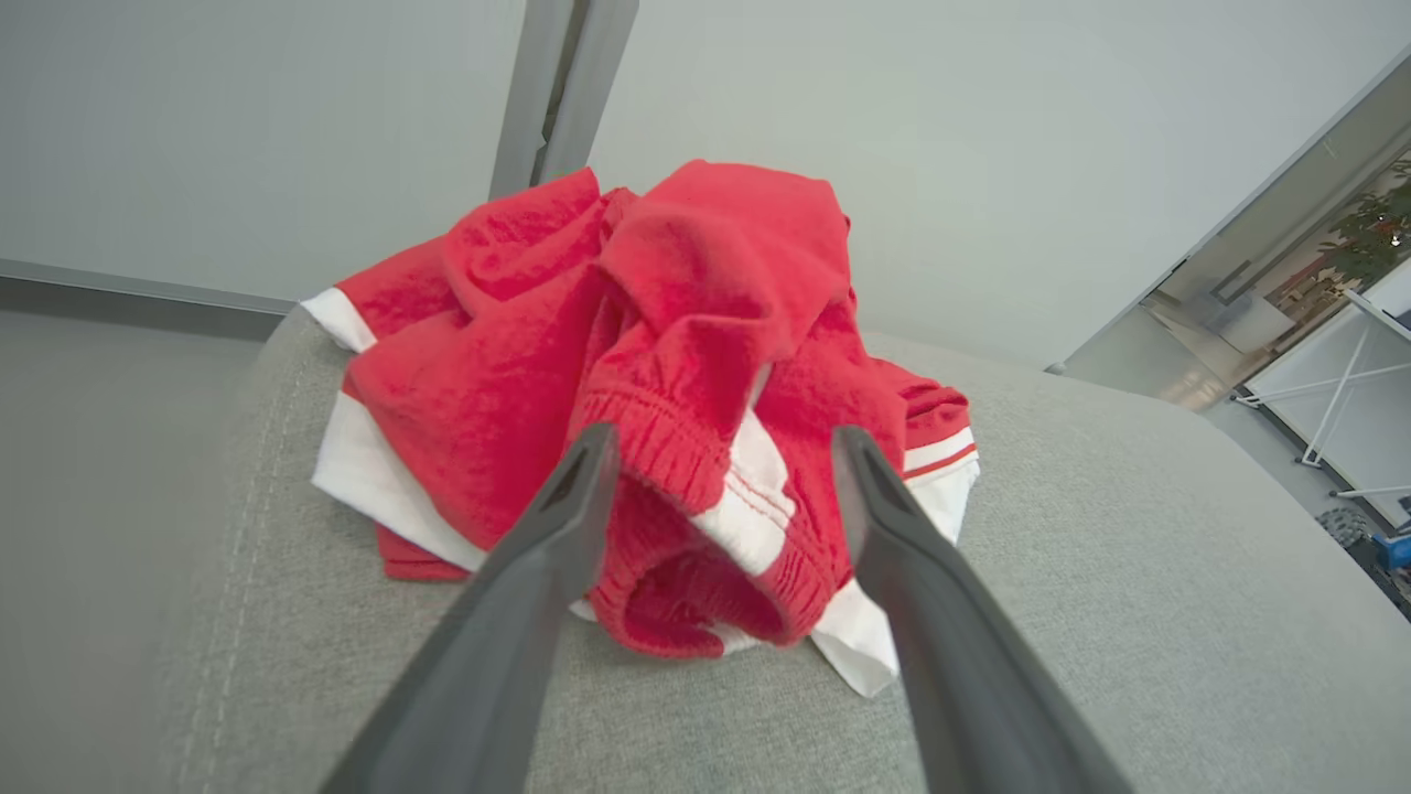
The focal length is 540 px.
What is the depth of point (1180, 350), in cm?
280.2
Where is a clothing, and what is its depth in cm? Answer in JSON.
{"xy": [648, 312], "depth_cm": 14.8}
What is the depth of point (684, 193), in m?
0.20
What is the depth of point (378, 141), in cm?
45.4
